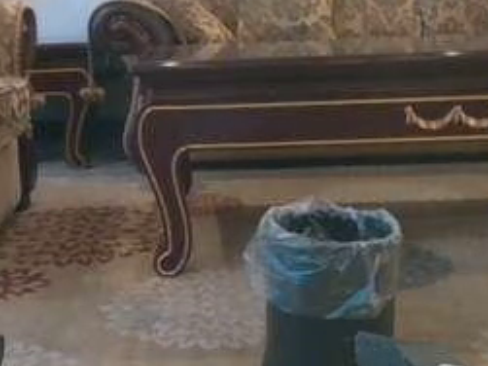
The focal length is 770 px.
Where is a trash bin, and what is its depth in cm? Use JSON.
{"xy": [323, 259], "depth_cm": 119.4}
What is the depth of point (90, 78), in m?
3.001
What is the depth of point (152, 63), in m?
1.724
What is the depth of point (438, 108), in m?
1.730
